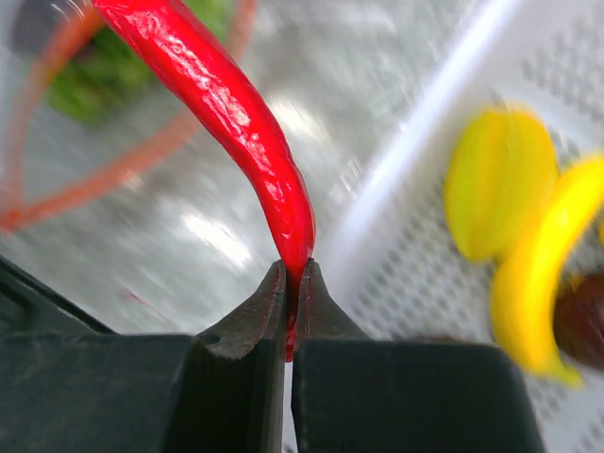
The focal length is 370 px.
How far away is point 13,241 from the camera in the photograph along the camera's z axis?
287mm

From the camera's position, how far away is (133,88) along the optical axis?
0.27 metres

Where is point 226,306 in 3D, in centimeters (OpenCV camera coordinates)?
(-6.3, 6.3, 28.4)

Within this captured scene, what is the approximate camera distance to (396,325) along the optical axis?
0.28 metres

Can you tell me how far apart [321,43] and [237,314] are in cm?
23.5

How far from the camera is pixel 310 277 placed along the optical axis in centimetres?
12.1

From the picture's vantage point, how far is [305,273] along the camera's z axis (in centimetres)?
12.6

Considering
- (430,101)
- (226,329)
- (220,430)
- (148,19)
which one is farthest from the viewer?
(430,101)

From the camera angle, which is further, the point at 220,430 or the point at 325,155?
the point at 325,155

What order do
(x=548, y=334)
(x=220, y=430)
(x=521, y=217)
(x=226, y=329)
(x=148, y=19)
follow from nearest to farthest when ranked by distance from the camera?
(x=220, y=430) < (x=226, y=329) < (x=148, y=19) < (x=521, y=217) < (x=548, y=334)

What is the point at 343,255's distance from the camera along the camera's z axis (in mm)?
277

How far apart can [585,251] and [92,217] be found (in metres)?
0.37

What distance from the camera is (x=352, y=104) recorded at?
0.27 meters

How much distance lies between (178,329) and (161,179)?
116 mm

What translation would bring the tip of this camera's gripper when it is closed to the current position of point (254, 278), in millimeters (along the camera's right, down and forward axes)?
(-36, 23, 132)

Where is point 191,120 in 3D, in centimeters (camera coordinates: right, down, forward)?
(-8.8, -7.7, 27.5)

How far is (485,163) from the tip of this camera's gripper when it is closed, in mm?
137

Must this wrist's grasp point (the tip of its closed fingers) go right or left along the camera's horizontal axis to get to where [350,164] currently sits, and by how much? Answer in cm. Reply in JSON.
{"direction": "right", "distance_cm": 3.5}

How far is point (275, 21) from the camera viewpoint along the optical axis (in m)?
0.27

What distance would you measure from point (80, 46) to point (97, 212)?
11.8cm

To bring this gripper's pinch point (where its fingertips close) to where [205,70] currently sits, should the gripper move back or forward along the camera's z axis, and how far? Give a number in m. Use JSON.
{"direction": "back", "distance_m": 0.034}

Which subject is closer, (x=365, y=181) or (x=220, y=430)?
(x=220, y=430)

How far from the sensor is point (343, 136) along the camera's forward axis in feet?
0.89

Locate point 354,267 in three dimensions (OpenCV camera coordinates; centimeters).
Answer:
(3.3, 3.2, 27.7)

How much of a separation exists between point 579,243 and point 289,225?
0.25 metres

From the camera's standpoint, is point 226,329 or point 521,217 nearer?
point 226,329

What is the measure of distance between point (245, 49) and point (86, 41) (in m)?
0.11
